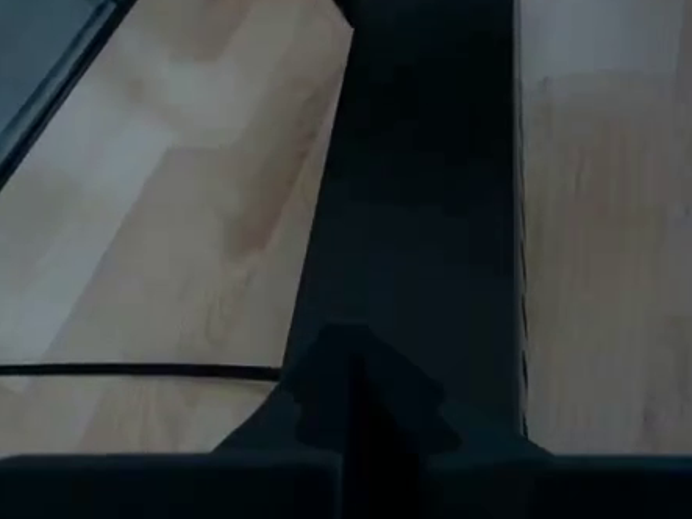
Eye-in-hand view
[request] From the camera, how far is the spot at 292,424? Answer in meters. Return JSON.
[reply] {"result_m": 0.064}
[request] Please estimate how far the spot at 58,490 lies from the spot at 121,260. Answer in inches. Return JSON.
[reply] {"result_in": 6.9}
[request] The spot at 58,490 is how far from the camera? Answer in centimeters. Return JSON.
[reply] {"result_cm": 3.3}
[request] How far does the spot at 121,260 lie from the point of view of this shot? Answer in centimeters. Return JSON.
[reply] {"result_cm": 19.4}
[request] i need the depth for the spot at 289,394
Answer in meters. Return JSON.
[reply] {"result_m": 0.072}
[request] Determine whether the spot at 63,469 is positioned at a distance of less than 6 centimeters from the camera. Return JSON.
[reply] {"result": true}
